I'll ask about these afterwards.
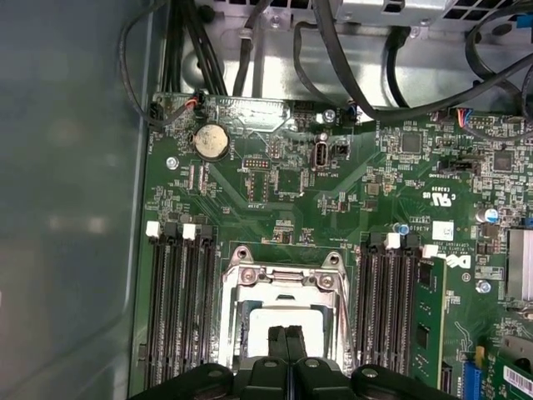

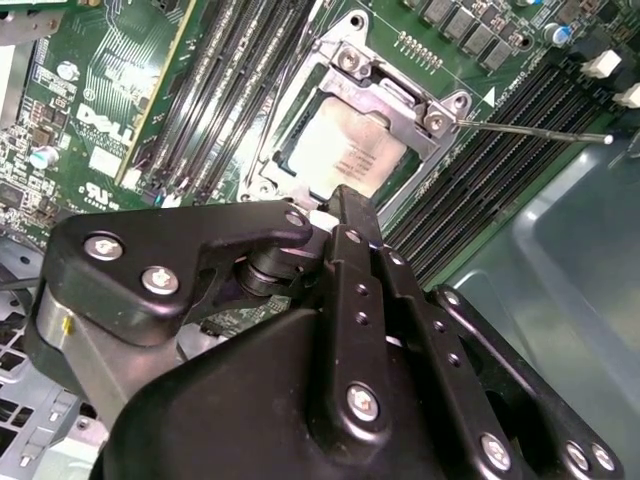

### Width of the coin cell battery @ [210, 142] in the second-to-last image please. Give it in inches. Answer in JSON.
{"result_in": 0.9}

